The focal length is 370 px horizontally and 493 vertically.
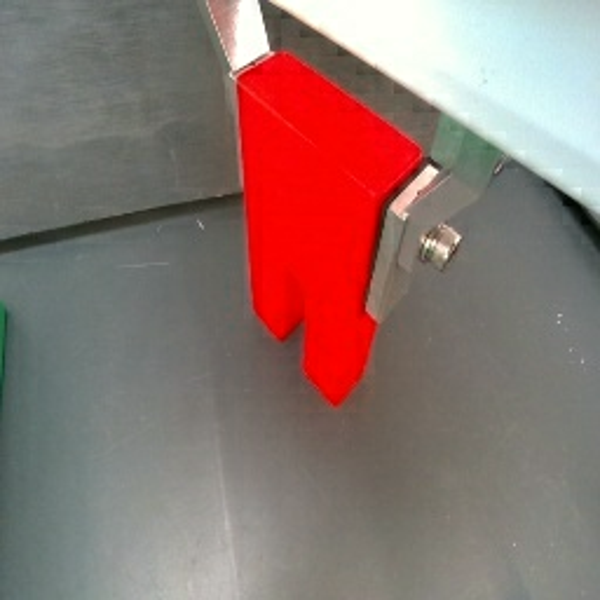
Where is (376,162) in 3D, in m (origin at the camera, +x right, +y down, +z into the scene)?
(0.025, -0.032, 0.111)

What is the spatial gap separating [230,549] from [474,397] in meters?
0.13

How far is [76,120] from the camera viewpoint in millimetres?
213

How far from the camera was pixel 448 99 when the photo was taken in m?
0.07

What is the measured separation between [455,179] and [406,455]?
0.352 feet

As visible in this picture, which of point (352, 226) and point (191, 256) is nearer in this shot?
point (352, 226)

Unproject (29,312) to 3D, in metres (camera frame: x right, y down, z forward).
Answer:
(-0.145, 0.004, 0.200)

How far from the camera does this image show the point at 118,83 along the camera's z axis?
0.21 m

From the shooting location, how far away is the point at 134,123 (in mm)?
219

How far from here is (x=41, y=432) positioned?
0.559 ft

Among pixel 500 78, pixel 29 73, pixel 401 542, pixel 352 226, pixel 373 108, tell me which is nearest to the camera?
pixel 500 78

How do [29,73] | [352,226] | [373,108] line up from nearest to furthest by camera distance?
[352,226]
[29,73]
[373,108]

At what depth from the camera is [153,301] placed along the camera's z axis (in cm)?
20.7

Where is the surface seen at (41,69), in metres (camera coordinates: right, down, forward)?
(-0.142, -0.099, 0.205)

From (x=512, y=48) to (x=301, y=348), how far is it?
146mm

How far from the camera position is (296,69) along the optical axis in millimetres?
136

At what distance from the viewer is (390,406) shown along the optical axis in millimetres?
181

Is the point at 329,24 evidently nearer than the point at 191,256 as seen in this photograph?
Yes

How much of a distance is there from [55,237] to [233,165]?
114mm

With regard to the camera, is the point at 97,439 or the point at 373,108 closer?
the point at 97,439

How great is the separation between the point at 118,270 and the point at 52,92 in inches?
3.31

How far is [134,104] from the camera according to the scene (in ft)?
0.71

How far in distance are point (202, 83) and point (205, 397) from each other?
0.467 feet
